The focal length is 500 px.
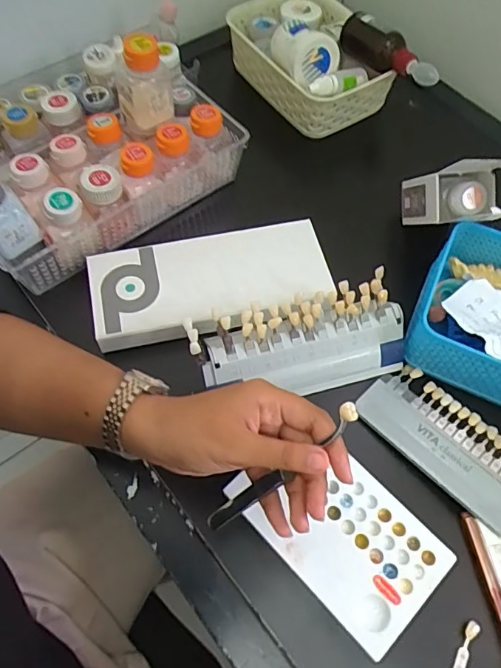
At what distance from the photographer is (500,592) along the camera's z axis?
35.3cm

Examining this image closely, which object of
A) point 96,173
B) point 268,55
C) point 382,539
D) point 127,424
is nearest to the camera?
point 127,424

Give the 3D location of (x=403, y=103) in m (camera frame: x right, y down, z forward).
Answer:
(0.188, -0.282, 0.611)

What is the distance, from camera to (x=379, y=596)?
0.349 metres

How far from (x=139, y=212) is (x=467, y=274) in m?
0.309

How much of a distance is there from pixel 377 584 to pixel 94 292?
1.045 ft

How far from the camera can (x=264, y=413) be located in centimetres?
31.2

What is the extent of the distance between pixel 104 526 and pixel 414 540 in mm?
296

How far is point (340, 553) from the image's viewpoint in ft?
1.188

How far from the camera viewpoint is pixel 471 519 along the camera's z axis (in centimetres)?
37.5

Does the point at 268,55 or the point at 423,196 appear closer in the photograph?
the point at 423,196

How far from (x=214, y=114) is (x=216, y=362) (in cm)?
24.7

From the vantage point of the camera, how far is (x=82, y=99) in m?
0.519

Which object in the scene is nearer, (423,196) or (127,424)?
(127,424)

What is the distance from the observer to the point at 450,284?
448 mm

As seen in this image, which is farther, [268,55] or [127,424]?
[268,55]

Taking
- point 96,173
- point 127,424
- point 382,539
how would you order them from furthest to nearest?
point 96,173 → point 382,539 → point 127,424

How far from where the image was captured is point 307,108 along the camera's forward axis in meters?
0.541

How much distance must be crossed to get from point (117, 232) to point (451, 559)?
394 millimetres

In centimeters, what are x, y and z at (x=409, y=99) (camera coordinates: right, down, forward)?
(19.3, -28.6, 60.7)

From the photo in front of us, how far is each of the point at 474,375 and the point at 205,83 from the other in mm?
436

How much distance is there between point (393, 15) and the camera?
71.7 centimetres

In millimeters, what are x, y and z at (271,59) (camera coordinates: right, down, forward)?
(24, -315, 572)
